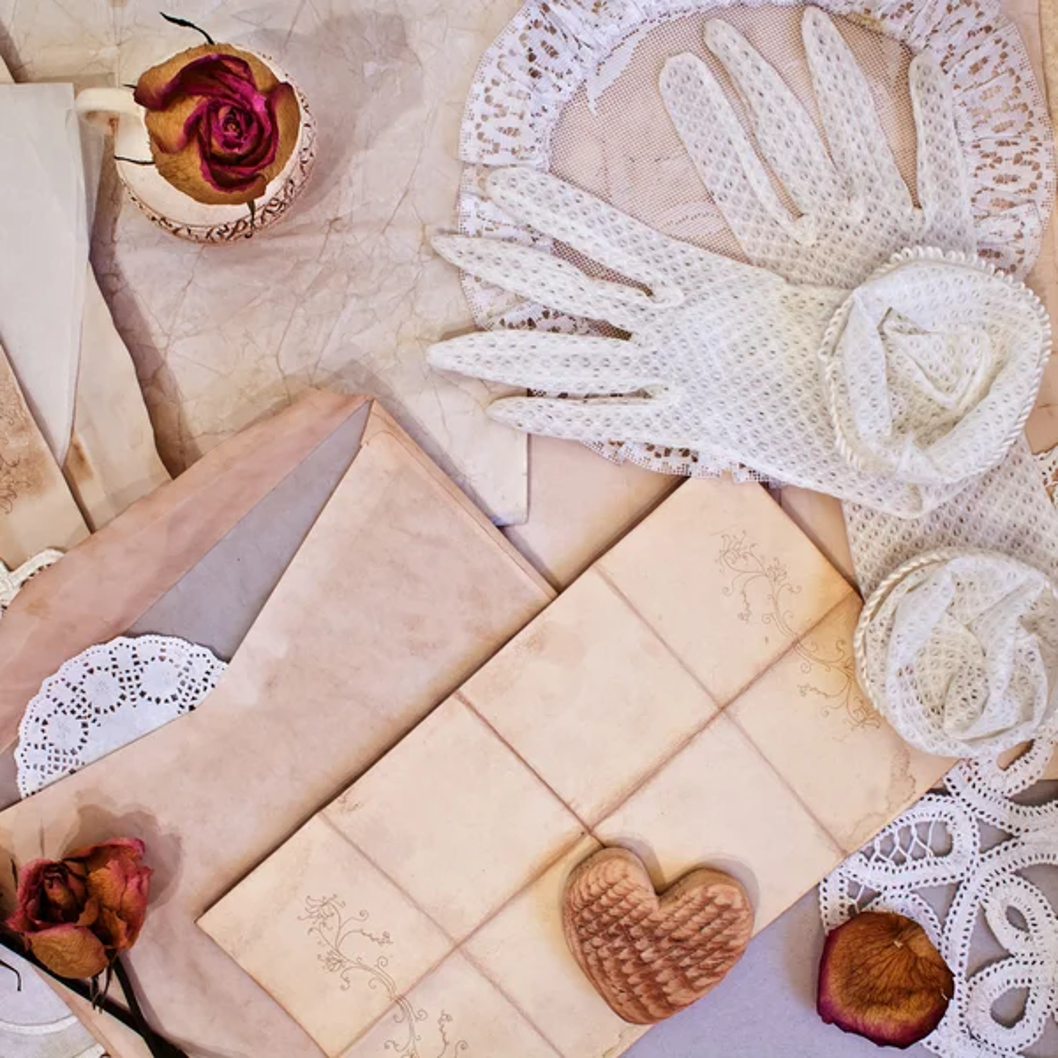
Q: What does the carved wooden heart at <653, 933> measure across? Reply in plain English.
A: About 6.6 centimetres, judging by the image.
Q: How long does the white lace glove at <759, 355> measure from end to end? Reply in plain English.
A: I'd put the white lace glove at <759, 355> at 22.5 centimetres.
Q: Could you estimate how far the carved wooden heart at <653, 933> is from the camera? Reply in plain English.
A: Maybe 60.9 centimetres.
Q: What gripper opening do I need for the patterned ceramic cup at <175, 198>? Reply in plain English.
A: Maybe 7.0 centimetres.
